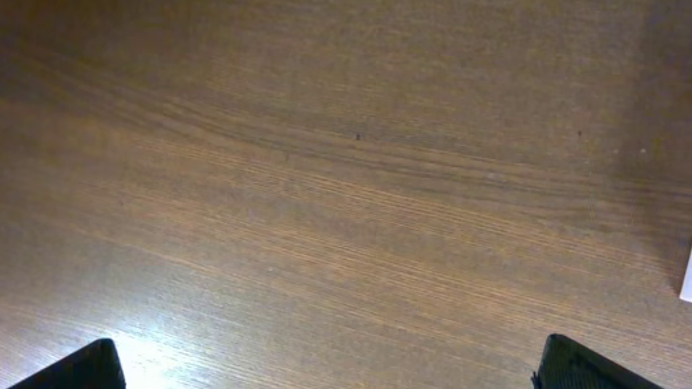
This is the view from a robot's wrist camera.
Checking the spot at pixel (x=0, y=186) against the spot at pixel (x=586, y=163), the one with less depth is the spot at pixel (x=586, y=163).
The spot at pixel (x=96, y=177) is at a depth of 0.38 metres.
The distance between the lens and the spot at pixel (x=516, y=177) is 0.31 metres.
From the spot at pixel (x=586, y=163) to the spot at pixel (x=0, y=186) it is 0.50 metres.
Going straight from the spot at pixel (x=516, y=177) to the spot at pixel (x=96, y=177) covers 0.35 metres.
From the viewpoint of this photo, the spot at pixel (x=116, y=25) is 0.39 metres away.
